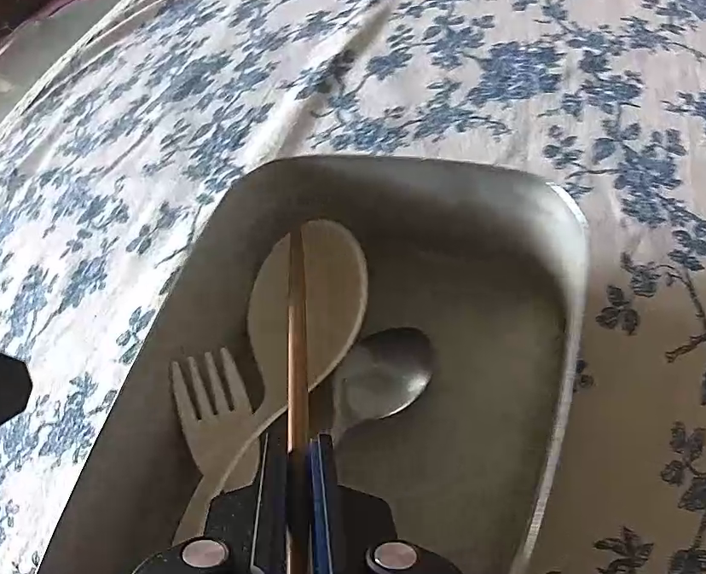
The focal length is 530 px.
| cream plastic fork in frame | True |
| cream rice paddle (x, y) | (344, 276) |
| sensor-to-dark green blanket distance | Not visible |
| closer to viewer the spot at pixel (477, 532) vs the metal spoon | The spot at pixel (477, 532) |
